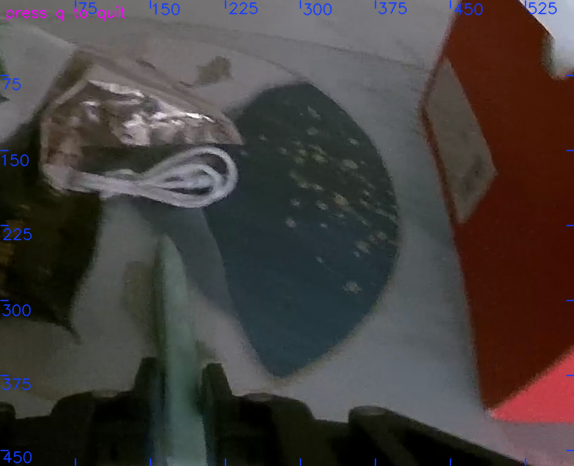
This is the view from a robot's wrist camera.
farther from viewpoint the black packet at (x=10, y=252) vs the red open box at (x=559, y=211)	red open box
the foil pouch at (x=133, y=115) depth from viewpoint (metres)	0.193
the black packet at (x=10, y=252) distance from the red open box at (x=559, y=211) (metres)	0.188
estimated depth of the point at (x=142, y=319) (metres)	0.180
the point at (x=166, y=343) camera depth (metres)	0.150
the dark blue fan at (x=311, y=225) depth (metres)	0.231
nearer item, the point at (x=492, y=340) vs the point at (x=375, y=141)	point at (x=492, y=340)
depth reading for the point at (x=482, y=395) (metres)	0.192
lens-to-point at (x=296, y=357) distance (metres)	0.186
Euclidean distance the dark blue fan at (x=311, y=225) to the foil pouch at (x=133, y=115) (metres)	0.092
